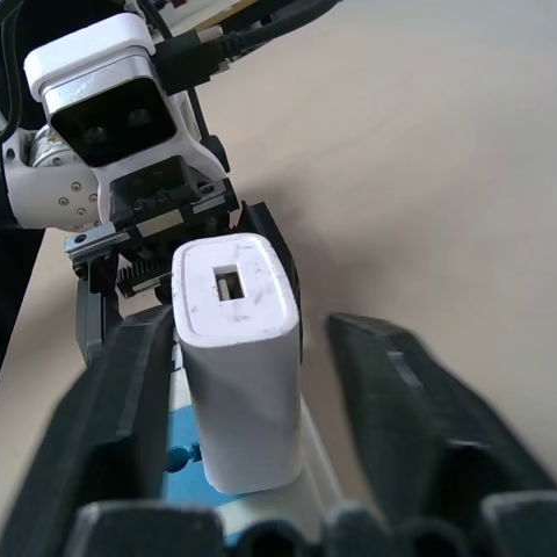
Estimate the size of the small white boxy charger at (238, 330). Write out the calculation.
True size: about 6.3 cm
Opposite edges: (223, 237), (265, 488)
Size in the image = sqrt((265 - 223)^2 + (488 - 237)^2) = 254 px
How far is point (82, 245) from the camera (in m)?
0.196
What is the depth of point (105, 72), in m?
0.158
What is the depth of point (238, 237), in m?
0.127
